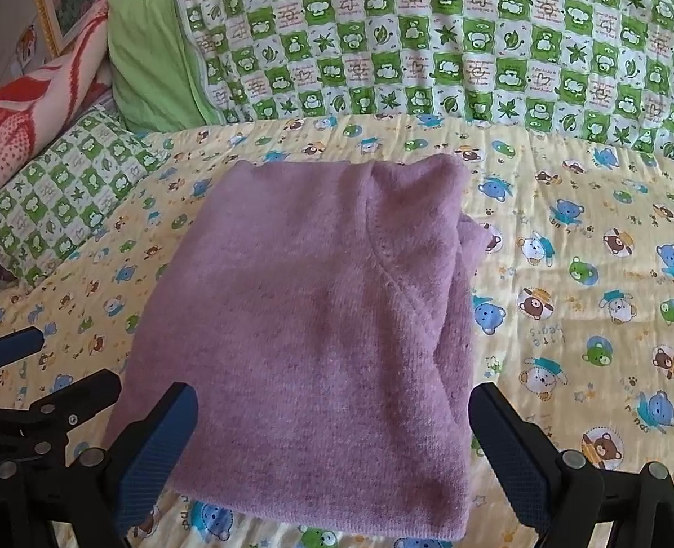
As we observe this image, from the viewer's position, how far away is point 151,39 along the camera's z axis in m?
0.437

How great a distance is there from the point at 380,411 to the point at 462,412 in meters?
0.042

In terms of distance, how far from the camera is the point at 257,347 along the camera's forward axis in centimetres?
19.0

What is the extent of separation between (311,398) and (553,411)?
15.4cm

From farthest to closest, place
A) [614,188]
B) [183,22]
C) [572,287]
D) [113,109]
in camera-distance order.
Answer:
[113,109] > [183,22] > [614,188] > [572,287]

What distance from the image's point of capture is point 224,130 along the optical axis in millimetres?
496

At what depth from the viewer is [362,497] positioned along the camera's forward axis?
0.449 feet

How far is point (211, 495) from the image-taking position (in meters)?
0.150

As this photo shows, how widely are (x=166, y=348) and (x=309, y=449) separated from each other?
110 millimetres

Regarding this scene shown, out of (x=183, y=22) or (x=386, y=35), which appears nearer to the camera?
(x=386, y=35)

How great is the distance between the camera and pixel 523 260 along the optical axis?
0.868 feet

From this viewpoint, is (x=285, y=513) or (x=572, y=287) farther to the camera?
(x=572, y=287)

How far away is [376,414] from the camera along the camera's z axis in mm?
158

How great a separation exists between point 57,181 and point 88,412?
508mm

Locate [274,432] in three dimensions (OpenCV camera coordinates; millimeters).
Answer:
(-32, 82, 165)

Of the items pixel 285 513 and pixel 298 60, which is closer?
pixel 285 513

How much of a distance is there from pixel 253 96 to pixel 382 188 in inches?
13.12

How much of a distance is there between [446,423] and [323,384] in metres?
0.065

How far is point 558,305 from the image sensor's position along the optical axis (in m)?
0.232

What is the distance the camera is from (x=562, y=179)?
0.987 feet

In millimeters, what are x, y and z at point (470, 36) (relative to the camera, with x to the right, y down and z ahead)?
(154, -274, 309)

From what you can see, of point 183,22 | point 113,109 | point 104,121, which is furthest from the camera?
point 113,109

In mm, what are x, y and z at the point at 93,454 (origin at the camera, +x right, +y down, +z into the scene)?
(-60, 44, 61)
